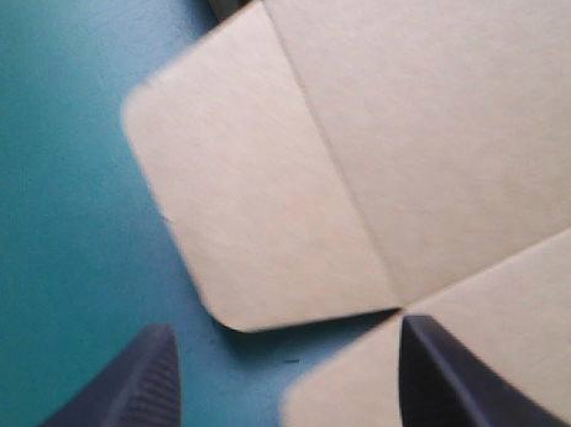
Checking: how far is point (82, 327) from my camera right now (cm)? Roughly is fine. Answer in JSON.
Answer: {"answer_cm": 36}
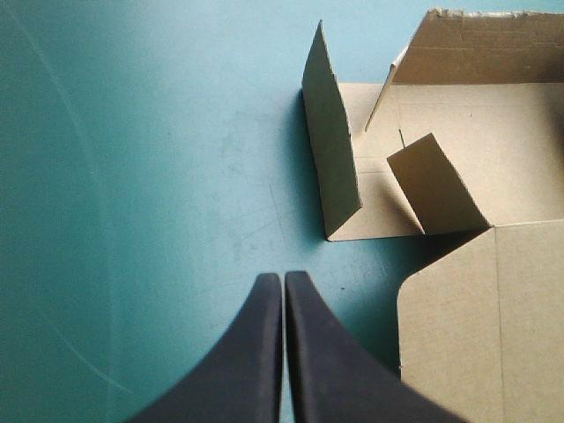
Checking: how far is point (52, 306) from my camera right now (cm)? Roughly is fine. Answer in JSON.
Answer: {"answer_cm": 36}
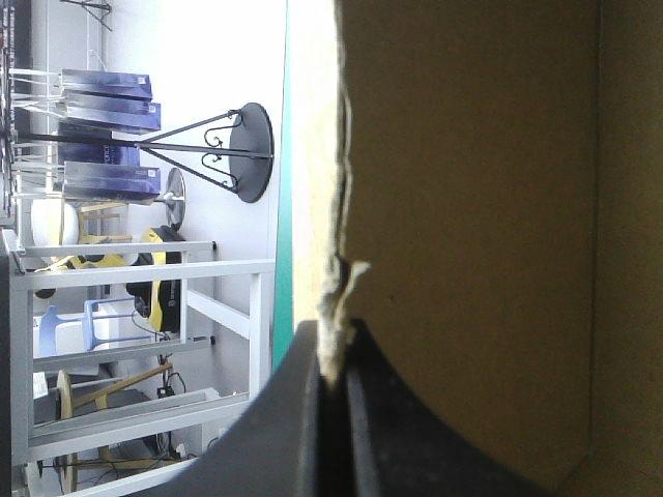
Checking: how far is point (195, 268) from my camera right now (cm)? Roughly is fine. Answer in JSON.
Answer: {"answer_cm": 203}
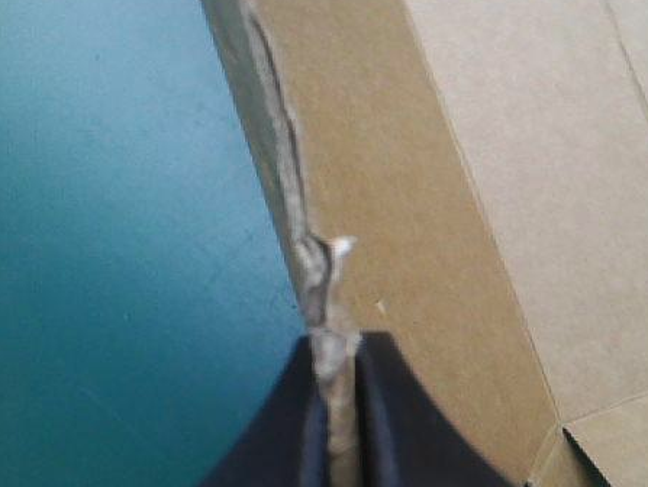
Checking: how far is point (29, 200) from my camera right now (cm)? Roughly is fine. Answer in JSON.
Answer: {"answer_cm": 41}
